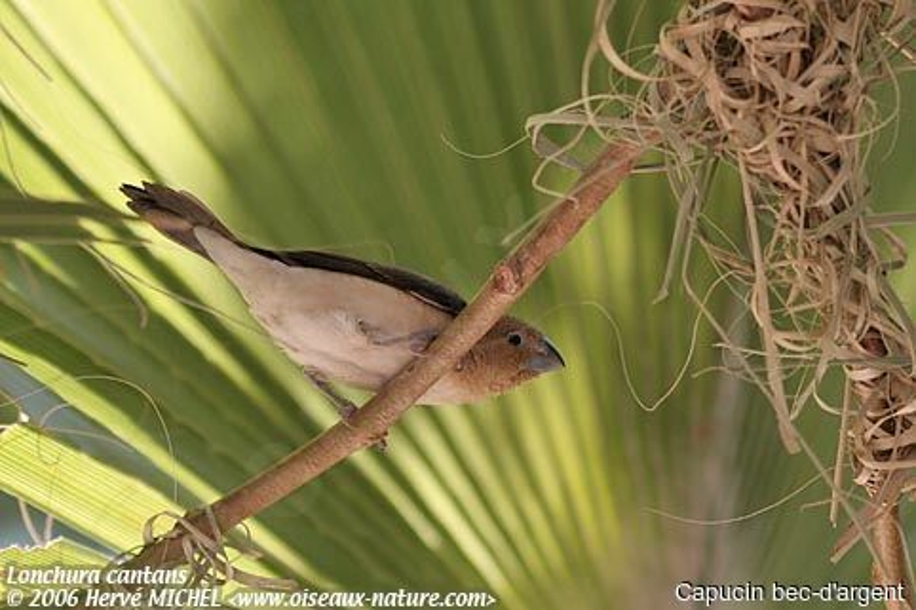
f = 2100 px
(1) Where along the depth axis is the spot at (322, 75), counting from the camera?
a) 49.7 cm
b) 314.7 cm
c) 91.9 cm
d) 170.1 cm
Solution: a
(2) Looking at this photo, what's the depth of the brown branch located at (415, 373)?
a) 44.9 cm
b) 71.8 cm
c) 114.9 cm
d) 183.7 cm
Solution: a
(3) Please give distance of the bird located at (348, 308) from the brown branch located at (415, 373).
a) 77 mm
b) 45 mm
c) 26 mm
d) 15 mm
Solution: b
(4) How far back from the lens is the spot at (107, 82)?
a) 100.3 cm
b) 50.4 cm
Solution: b
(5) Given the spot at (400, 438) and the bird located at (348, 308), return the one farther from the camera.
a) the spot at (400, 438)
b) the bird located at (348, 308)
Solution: a
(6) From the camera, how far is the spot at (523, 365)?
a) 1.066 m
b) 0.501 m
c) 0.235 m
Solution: b
